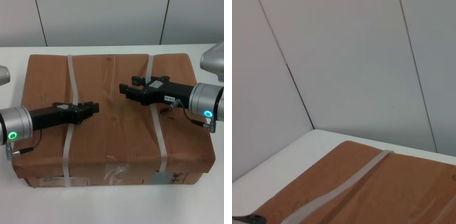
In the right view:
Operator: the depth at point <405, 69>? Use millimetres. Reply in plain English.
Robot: I'd say 607 mm.
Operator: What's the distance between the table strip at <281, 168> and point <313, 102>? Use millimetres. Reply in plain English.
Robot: Around 237 mm.
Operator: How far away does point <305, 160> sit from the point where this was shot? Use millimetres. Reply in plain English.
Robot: The camera is 822 mm from point <305, 160>.
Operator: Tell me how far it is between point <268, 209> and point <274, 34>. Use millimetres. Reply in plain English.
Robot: Somewhere around 626 mm.
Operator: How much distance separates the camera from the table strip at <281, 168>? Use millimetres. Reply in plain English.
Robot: The camera is 830 mm from the table strip at <281, 168>.
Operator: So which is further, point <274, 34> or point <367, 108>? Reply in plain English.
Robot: I think point <274, 34>.
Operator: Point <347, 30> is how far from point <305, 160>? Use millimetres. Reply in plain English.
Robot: The distance is about 388 mm.
